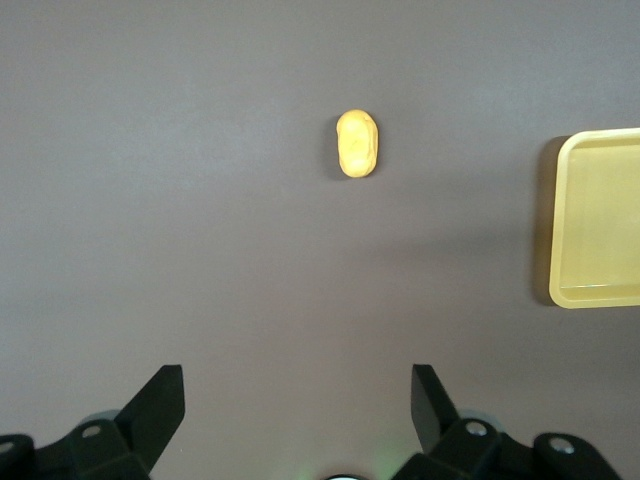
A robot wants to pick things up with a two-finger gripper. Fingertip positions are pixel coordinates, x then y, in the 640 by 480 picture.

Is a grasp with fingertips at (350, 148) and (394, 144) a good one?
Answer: No

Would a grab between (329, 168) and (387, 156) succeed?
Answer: Yes

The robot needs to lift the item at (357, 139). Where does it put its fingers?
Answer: [[331, 144], [383, 143]]

